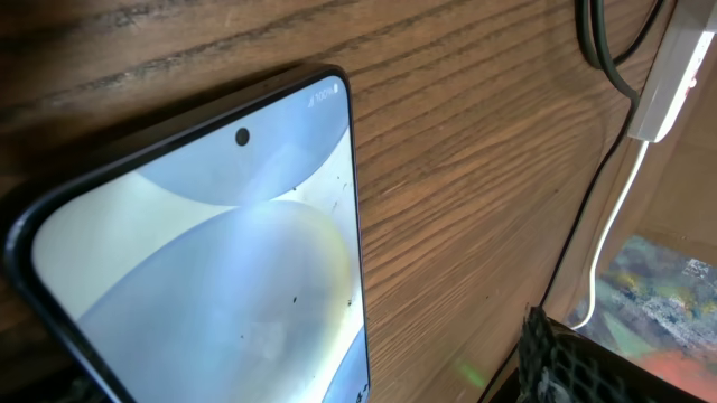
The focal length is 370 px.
[request] how far do my fingers have to go to hit the phone, each way
Report lengths in cm. Use a full sentence.
[reply] Reaching the phone means the fingers travel 3.5 cm to the left, 3.2 cm up and 0.9 cm back.
